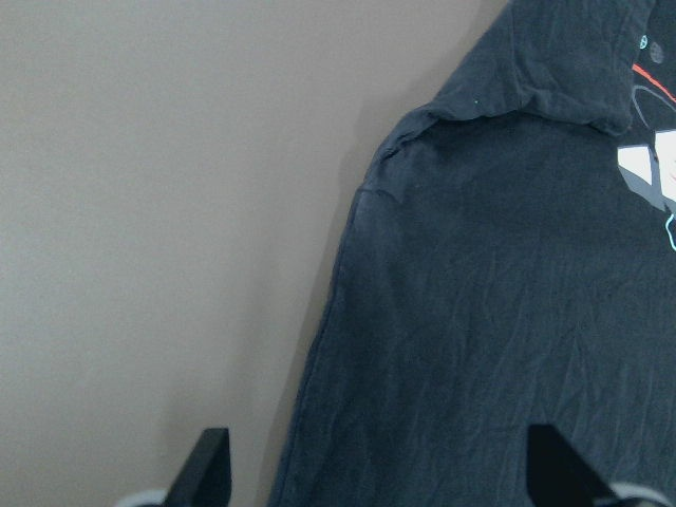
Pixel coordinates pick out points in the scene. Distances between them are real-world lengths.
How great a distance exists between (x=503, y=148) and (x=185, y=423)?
1.034 feet

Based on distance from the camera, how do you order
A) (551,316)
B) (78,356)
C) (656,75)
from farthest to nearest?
(656,75) > (551,316) > (78,356)

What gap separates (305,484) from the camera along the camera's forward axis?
0.297 metres

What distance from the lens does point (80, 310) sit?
0.874ft

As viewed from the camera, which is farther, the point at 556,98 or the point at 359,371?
the point at 556,98

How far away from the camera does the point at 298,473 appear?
0.296m

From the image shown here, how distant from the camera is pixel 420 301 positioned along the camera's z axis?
13.86 inches

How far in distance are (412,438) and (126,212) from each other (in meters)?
0.232

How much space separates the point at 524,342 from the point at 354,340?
5.85 inches

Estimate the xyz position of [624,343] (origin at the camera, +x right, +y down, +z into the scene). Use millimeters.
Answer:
(252, 77, 432)

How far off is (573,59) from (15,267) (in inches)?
18.30

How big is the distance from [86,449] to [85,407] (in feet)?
0.071

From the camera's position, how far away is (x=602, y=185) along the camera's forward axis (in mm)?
451

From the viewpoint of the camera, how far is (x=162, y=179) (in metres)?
0.296

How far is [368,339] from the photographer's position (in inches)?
12.98

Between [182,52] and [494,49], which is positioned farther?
[494,49]

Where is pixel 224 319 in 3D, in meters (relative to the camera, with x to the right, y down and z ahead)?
(-0.069, 0.038, 0.297)

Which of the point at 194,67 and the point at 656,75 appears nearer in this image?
the point at 194,67

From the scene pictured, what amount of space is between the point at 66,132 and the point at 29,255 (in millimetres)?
73

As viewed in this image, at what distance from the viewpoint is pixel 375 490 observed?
1.031 feet

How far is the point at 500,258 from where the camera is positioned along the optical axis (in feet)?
1.274

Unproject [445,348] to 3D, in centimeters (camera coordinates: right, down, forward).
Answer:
(7.7, 6.6, 35.4)

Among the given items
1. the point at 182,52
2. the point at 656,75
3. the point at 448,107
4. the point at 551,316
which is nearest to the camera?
the point at 182,52
